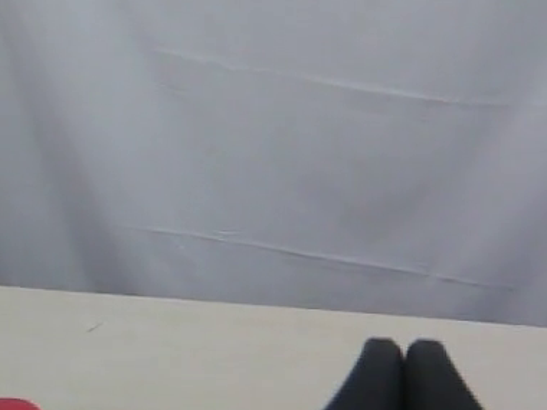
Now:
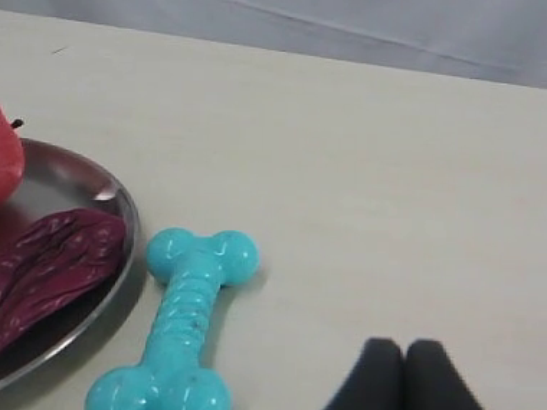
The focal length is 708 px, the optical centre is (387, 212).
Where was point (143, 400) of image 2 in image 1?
out of view
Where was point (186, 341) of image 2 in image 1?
out of view
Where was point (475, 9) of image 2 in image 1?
[470, 237]
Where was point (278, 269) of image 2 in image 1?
out of view
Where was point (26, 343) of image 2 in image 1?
out of view
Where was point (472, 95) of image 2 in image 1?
[472, 340]
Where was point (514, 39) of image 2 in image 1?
[509, 261]
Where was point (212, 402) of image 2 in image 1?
out of view
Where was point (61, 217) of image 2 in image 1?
out of view
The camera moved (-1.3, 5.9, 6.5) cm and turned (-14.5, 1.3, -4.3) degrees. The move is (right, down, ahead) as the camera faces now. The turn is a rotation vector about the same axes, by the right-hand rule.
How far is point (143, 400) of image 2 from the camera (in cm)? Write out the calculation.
In image 1: out of view, so can't triangulate
Estimated depth: about 30.1 cm
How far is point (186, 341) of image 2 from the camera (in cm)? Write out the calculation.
In image 1: out of view, so can't triangulate
Estimated depth: about 32.9 cm
